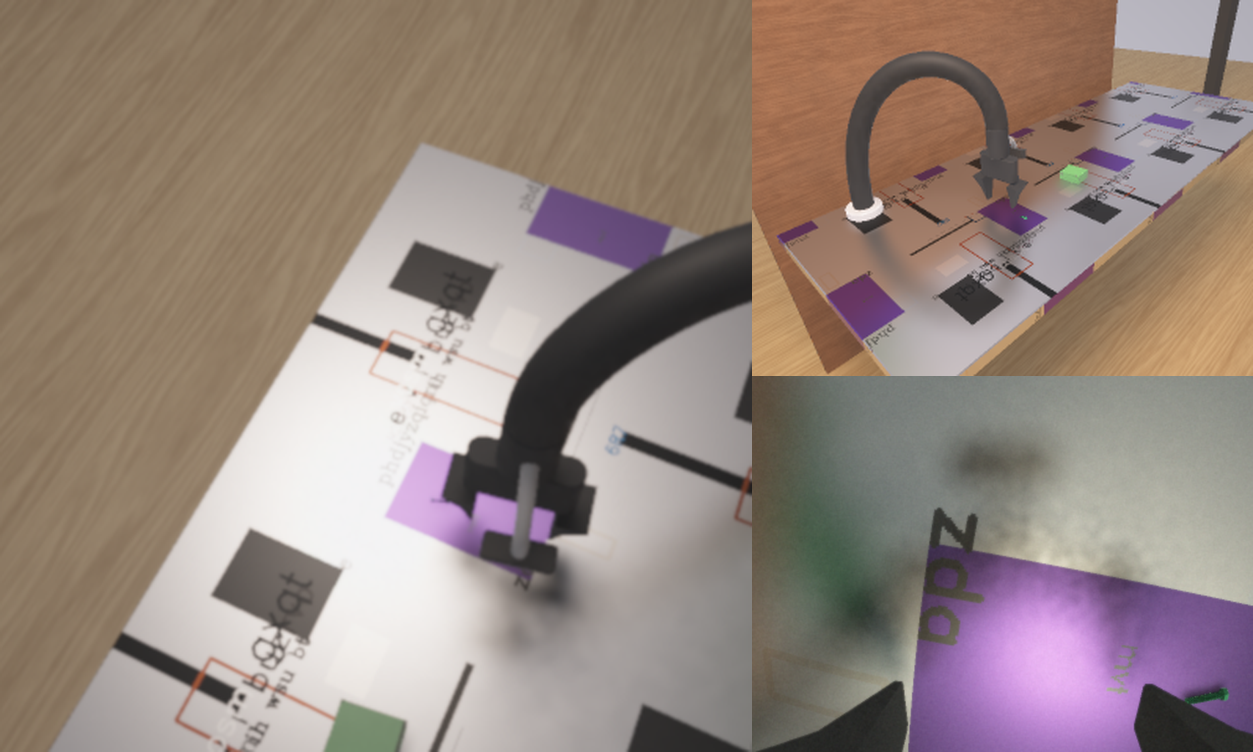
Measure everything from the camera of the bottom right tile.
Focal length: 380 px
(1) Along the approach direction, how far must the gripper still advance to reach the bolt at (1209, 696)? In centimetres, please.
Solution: 1.1
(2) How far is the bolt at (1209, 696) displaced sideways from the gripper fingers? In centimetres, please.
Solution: right by 7.2
